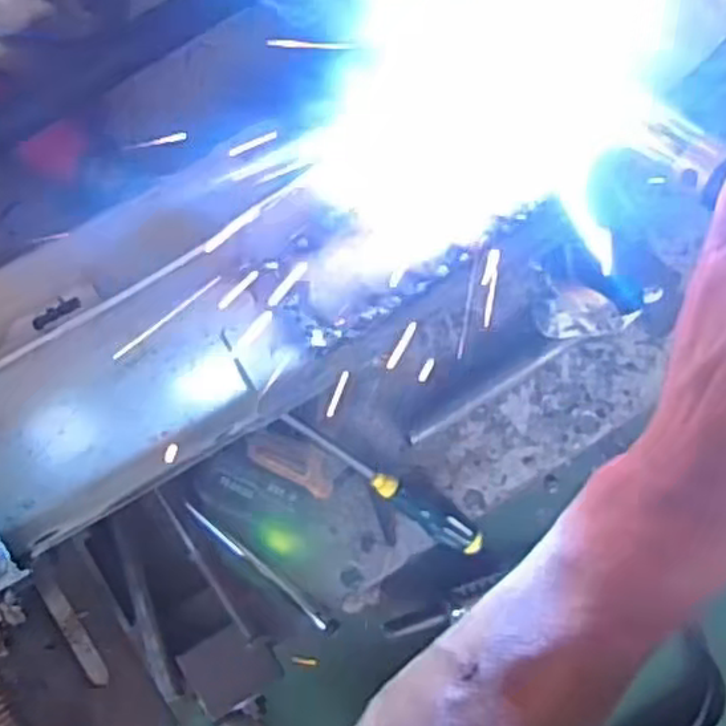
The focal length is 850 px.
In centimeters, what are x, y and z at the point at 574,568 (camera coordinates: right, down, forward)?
(7.2, 7.4, 30.4)

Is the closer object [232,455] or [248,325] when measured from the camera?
[248,325]

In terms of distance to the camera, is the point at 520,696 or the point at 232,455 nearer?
the point at 520,696

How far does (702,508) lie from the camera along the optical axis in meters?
0.291

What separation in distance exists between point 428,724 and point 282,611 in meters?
0.540

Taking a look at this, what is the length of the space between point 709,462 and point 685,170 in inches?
4.15

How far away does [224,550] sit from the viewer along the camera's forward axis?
78.6 centimetres

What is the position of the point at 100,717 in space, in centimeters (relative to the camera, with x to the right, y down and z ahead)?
(-18.4, 24.9, 55.1)

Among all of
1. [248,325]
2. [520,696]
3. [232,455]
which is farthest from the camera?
[232,455]

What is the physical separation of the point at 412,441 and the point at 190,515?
0.237 metres

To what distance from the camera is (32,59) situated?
497 mm

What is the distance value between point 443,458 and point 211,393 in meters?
0.502

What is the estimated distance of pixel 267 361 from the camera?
16.39 inches

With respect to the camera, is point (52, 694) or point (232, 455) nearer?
point (52, 694)

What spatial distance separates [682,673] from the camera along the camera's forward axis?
4.656 feet

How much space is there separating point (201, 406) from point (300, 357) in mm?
55

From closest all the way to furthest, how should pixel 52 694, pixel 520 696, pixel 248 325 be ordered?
pixel 520 696 → pixel 248 325 → pixel 52 694

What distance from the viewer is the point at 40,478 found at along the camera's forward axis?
1.267 feet

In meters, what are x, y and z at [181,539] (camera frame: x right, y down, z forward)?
(-0.173, 0.168, 0.766)

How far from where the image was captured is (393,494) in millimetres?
823

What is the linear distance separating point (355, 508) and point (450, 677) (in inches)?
21.90

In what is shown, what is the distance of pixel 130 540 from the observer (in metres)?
0.782

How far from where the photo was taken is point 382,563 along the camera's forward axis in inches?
33.37
